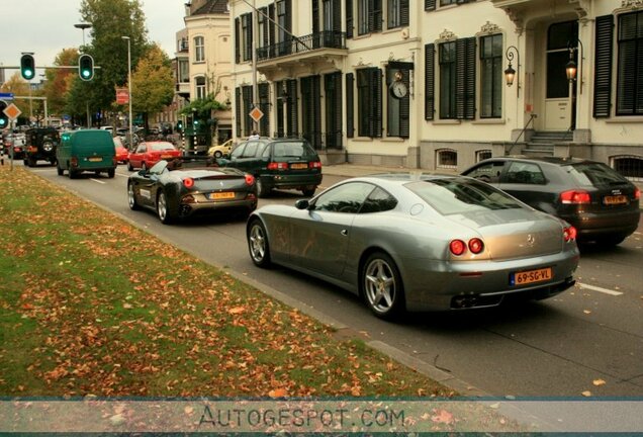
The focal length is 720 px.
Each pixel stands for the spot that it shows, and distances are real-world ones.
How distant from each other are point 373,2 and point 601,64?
1347 centimetres

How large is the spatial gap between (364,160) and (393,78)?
4267 mm

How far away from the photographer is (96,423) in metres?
4.34

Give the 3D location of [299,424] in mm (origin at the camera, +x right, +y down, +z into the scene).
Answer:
(-130, 1232, 4324)

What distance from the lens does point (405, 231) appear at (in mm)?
6844

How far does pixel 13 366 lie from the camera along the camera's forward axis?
17.5 feet

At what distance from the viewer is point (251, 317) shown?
6.82 m

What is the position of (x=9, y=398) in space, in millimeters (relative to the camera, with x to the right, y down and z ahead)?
(-2048, 1179, 4742)

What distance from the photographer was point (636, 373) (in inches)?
218

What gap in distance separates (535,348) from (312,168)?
566 inches

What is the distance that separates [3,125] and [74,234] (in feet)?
68.9

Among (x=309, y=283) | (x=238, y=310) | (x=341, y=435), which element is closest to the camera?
(x=341, y=435)

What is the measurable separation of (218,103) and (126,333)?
52944 mm

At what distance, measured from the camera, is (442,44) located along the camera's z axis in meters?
28.6

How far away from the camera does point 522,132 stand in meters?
24.7

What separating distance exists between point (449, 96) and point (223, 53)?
3592 cm

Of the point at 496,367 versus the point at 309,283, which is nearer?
the point at 496,367

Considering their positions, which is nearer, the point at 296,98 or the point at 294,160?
the point at 294,160

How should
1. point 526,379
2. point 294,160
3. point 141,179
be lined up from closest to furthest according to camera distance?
point 526,379 < point 141,179 < point 294,160

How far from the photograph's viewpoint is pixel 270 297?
25.2ft

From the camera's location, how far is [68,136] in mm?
31828

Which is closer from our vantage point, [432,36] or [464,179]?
[464,179]

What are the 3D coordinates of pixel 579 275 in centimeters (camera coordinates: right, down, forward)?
(333, 74, 930)
